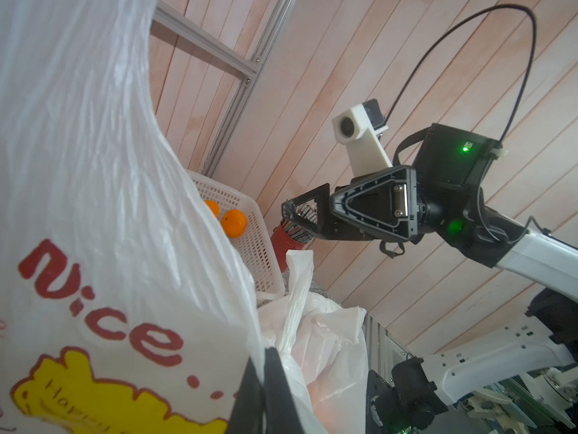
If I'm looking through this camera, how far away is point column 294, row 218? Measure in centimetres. ~31.4 cm.
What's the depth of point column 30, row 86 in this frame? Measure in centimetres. ~6.4 cm.
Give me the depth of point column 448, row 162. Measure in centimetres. ~29.7 cm.
